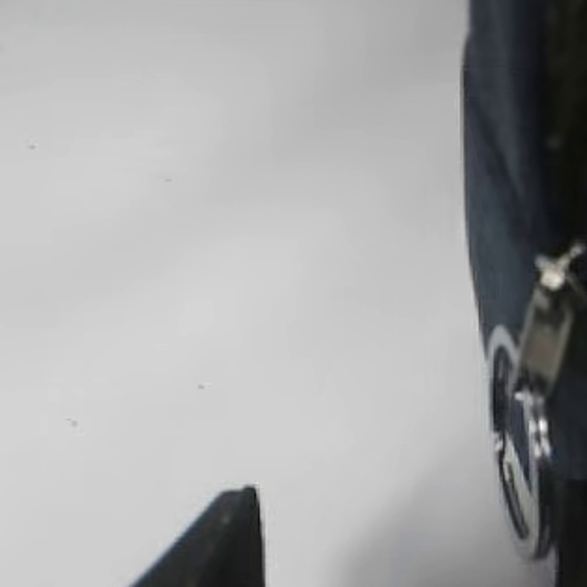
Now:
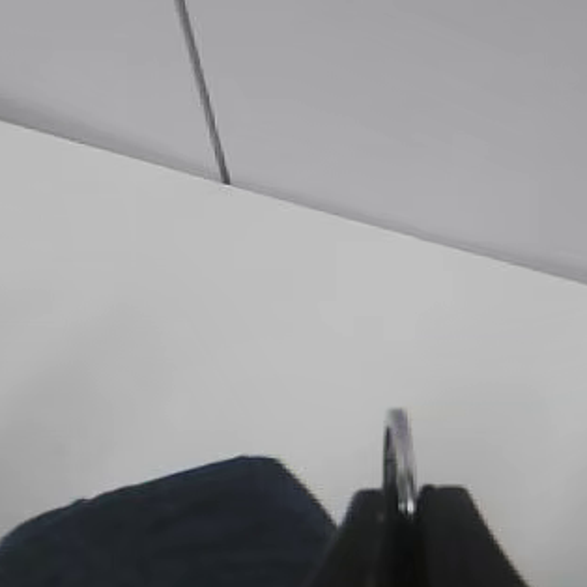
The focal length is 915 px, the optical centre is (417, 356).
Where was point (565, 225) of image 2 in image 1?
out of view
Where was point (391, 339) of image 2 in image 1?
out of view
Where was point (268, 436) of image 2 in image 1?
out of view
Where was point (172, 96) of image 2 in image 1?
out of view
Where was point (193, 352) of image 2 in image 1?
out of view
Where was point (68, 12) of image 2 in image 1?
out of view
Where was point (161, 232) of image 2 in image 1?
out of view
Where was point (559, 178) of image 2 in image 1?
out of view
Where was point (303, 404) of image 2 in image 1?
out of view
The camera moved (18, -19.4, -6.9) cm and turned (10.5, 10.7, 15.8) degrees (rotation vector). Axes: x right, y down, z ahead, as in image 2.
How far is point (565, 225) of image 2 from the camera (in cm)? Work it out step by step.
In image 1: out of view, so can't triangulate
Depth by eye ≈ 46.2 cm
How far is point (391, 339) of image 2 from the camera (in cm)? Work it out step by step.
In image 1: out of view, so can't triangulate
Depth by eye ≈ 46.3 cm
